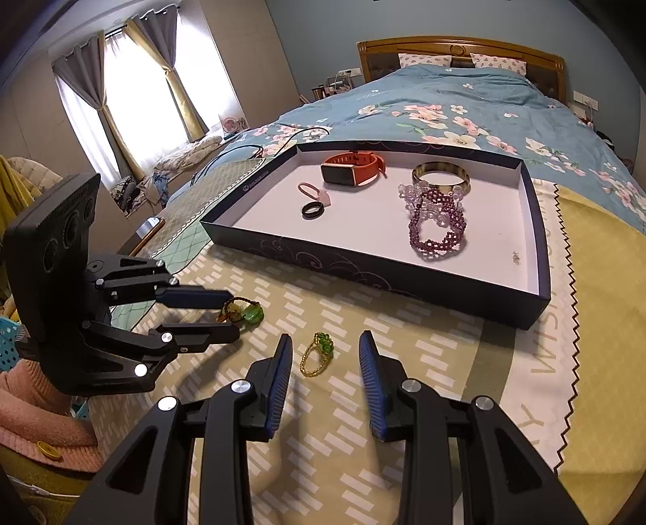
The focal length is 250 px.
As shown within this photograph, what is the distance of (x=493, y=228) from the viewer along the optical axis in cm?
16.4

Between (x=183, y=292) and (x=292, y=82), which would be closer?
(x=183, y=292)

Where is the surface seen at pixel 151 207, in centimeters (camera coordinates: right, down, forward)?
(-140.7, -58.8, 159.5)

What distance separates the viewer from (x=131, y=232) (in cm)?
152.8

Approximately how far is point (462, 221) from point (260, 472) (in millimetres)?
211

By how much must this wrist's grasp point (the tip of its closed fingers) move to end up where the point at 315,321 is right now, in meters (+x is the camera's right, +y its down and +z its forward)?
(-0.007, -0.010, 0.026)

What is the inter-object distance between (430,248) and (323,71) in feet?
9.099

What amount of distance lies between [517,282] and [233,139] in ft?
8.253

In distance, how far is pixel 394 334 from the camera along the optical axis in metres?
0.135

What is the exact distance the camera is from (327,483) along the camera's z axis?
0.295 feet

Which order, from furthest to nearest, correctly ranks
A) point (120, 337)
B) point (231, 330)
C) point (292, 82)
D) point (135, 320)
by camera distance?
point (292, 82), point (135, 320), point (231, 330), point (120, 337)

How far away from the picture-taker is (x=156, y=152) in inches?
68.56

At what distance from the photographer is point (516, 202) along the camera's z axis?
0.576 feet

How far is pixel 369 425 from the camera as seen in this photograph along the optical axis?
10.6cm

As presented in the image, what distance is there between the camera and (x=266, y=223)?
0.802 ft

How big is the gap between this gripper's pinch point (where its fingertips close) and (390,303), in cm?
5.0

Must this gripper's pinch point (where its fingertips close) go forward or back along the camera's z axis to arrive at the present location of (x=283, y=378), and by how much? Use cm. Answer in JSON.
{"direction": "back", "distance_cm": 3.3}

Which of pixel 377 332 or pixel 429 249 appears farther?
pixel 429 249

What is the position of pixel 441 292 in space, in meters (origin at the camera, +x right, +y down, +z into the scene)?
(0.066, 0.007, 0.128)

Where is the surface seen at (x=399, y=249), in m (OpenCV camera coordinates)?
(0.055, -0.022, 0.175)

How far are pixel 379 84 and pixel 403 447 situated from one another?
5.847 feet

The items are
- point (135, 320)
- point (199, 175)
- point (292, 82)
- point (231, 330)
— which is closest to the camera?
point (231, 330)

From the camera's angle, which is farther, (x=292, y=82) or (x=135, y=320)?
(x=292, y=82)

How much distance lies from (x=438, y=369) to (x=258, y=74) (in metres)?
2.836

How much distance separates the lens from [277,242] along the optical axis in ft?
0.582

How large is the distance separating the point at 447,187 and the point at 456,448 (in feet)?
0.668

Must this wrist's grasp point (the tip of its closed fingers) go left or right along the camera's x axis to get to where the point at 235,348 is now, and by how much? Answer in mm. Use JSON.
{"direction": "left", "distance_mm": 61}
